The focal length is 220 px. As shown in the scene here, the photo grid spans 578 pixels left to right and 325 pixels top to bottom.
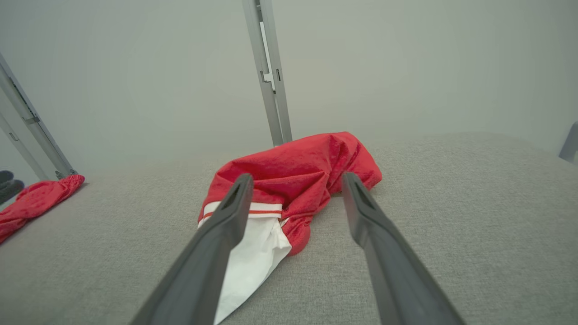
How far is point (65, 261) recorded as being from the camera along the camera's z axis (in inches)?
11.16

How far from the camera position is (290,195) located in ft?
0.861

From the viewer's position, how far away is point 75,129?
0.917 m

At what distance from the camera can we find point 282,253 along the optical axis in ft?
0.730

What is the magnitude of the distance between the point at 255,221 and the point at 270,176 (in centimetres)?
5.2

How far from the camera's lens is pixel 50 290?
0.812 ft

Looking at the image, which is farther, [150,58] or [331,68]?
[150,58]

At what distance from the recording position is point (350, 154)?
284mm

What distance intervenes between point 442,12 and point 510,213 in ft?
1.949

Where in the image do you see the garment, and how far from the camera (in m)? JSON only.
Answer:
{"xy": [293, 176], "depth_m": 0.257}

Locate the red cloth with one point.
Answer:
(36, 198)

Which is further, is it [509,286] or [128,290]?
[128,290]

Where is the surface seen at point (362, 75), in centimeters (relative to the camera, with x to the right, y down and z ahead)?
(22.8, -26.5, 68.0)

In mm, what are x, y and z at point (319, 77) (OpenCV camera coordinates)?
(97, -265, 699)

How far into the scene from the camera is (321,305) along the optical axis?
19.2 cm

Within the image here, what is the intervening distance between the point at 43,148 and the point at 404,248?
4.736 ft

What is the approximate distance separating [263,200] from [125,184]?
1.201ft

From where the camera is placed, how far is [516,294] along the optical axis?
6.83 inches

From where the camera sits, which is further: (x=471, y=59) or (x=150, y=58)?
(x=150, y=58)
